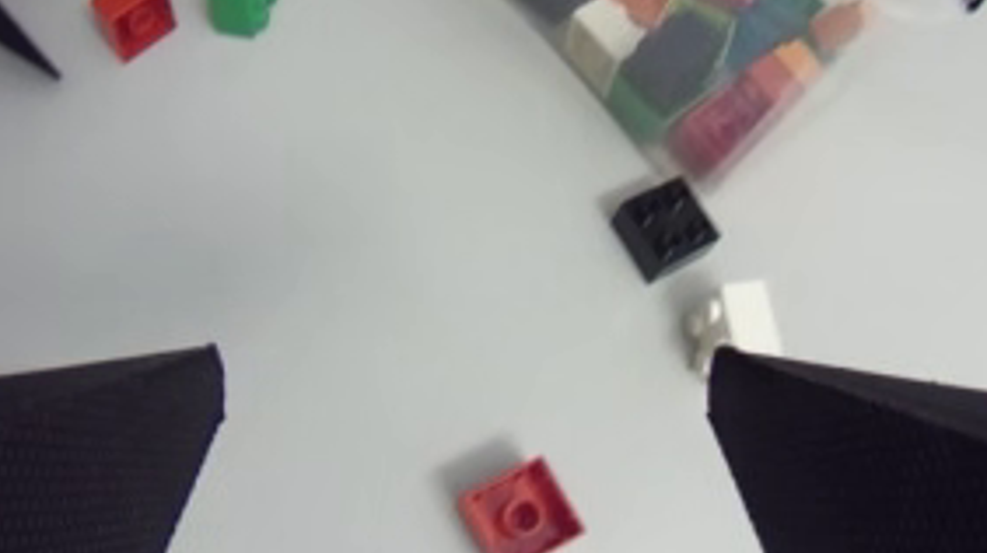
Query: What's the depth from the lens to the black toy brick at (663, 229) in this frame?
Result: 30.6 cm
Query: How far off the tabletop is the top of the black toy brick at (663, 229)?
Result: 2.3 cm
